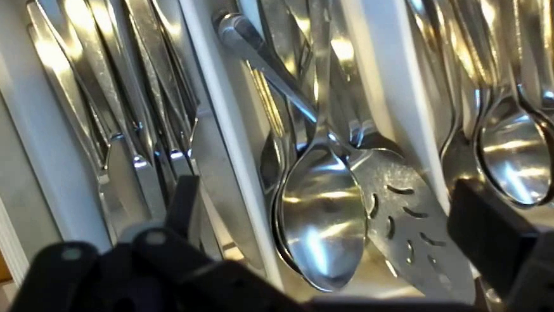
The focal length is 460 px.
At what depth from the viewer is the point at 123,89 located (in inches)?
11.78

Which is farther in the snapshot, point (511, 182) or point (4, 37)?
point (511, 182)

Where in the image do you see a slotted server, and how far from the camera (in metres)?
[404,217], 0.314 metres

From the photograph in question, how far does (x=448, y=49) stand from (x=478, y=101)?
0.136 ft

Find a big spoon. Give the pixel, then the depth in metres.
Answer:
(321,217), 0.305 metres

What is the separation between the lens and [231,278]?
9.2 centimetres

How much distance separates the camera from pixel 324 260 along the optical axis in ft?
0.992

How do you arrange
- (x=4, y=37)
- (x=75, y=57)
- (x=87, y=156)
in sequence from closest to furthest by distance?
1. (x=4, y=37)
2. (x=75, y=57)
3. (x=87, y=156)

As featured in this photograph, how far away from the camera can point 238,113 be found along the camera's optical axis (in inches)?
12.11

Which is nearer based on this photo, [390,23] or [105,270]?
[105,270]

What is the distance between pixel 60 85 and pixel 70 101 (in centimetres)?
1.1

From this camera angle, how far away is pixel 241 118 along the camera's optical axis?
12.27 inches

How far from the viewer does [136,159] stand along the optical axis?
12.19 inches

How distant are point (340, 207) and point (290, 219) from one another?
0.033 meters

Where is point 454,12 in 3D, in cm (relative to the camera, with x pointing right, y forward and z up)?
(11.1, 30.2, 9.1)

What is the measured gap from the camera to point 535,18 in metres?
0.305

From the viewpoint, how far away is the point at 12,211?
0.808 ft

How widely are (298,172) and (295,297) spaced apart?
85mm

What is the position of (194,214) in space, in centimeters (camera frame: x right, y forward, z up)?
(-2.5, 13.7, -1.7)
